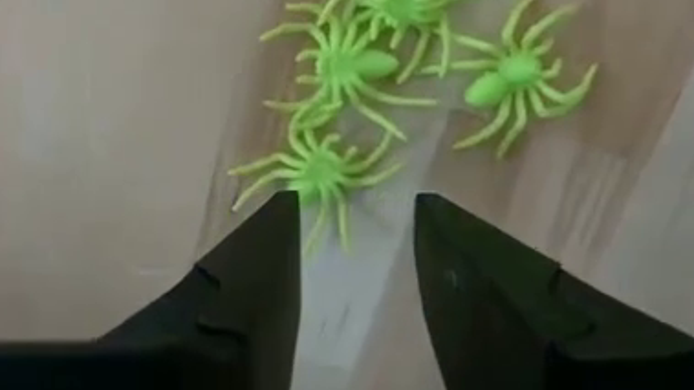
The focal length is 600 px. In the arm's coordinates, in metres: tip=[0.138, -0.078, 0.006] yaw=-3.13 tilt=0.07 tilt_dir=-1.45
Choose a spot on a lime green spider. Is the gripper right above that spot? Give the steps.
Lime green spider: pixel (400, 0)
Spot straight below the gripper: (354, 184)
Error right in the picture: about 0.008 m
Error up in the picture: about 0.038 m
Picture right, in the arm's axes = (cos(yaw), sin(yaw)) = (cos(-3.13), sin(-3.13)) = (-1.000, -0.012)
Picture up, in the arm's axes = (-sin(yaw), cos(yaw)) = (0.012, -1.000)
Move = error right * picture right + error up * picture up = 0.008 * (-1.000, -0.012) + 0.038 * (0.012, -1.000) = (-0.008, -0.038) m
New position = tip + move = (0.138, -0.078) + (-0.008, -0.038) = (0.130, -0.116) m
Length of the move = sqrt((-0.008)^2 + (-0.038)^2) = 0.039 m
Lined up (within 0.02 m)? 0.039 >= 0.02, so no
